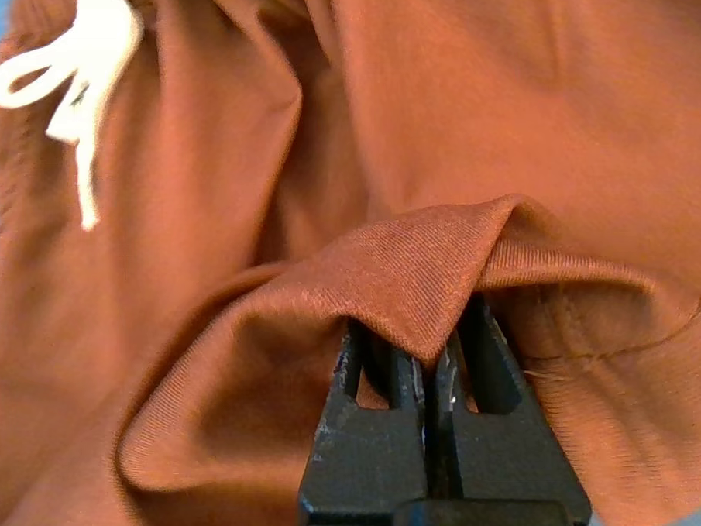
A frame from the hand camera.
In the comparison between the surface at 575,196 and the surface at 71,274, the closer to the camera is the surface at 575,196.
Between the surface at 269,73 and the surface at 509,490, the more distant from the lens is the surface at 269,73.
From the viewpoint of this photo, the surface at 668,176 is 13.8 cm away.
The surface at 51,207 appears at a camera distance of 20.4 cm.
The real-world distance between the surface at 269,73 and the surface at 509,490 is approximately 15.6 cm.
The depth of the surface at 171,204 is 18.2 cm.
